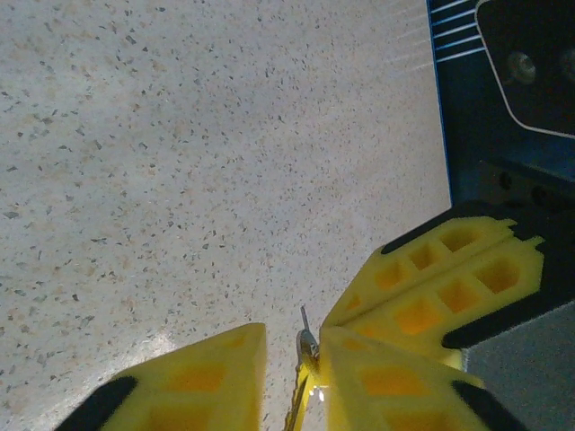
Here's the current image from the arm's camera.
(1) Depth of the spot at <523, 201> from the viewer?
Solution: 0.117 m
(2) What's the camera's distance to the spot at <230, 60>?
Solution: 0.219 m
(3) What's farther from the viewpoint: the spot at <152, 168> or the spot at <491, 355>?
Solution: the spot at <152, 168>
